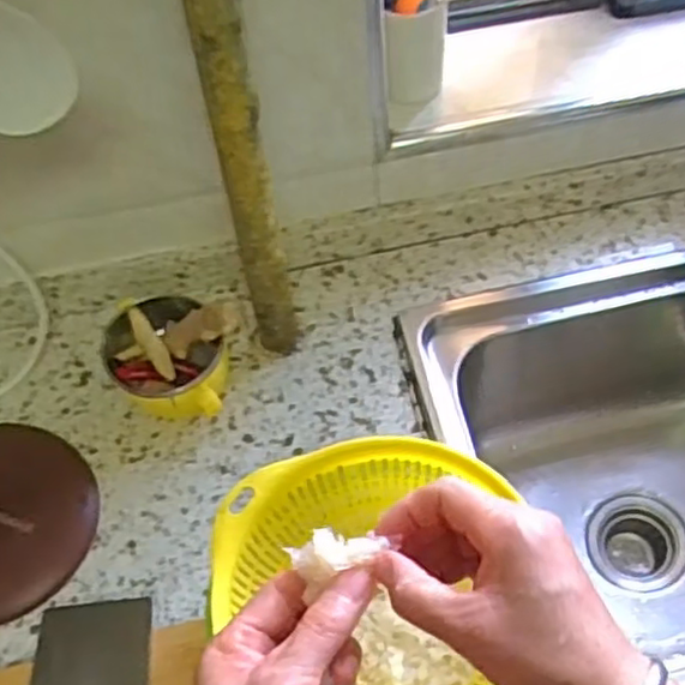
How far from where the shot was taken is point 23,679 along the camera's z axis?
59.1cm

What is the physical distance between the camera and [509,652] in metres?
0.32

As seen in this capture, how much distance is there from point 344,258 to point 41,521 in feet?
1.14

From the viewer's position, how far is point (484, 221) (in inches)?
31.33

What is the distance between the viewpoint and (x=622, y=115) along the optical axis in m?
0.77

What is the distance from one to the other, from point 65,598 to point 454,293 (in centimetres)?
41.5

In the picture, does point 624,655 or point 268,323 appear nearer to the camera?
point 624,655

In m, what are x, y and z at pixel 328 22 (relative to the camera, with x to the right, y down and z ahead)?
(-0.004, -0.211, 0.623)

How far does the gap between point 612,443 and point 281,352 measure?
409mm

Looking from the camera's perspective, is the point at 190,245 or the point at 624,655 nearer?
the point at 624,655

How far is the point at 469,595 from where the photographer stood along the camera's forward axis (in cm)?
32.7

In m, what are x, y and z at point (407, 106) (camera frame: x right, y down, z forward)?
(0.059, -0.189, 0.738)

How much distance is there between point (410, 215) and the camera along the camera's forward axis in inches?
30.72

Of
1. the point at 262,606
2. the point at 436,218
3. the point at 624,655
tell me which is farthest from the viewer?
the point at 436,218

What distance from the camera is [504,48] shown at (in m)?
0.77

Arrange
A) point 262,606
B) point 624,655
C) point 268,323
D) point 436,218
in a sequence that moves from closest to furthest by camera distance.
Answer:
point 624,655, point 262,606, point 268,323, point 436,218

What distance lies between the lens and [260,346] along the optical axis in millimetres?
754

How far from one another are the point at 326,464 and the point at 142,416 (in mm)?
217

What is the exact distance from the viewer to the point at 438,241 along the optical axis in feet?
2.62

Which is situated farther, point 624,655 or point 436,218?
point 436,218

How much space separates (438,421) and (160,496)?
9.27 inches

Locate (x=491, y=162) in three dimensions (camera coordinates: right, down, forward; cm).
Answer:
(13.7, -15.4, 77.0)

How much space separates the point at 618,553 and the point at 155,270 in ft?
1.87
